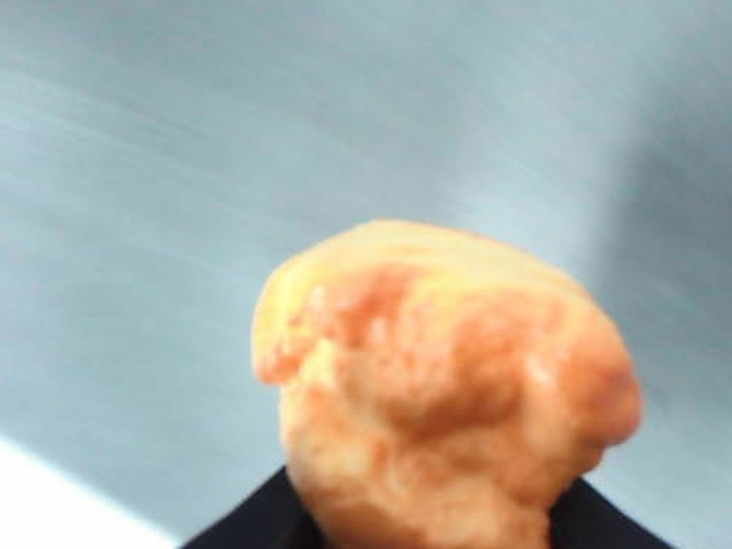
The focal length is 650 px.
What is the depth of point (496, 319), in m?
0.079
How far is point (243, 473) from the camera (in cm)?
25.7
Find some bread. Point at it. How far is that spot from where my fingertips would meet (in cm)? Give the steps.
Where the fingertips would meet: pixel (426, 436), depth ≈ 12.3 cm
Bread: pixel (439, 414), depth ≈ 7.4 cm
Forward = object depth − fingertip depth = 7.4 − 12.3 = -4.9 cm
Right of the fingertips ≈ 0.1 cm
Down from the fingertips ≈ -1.4 cm
Distance = √(forward² + right² + down²) = √((-4.9)² + 0.1² + (-1.4)²) = 5.1 cm
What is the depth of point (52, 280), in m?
0.281
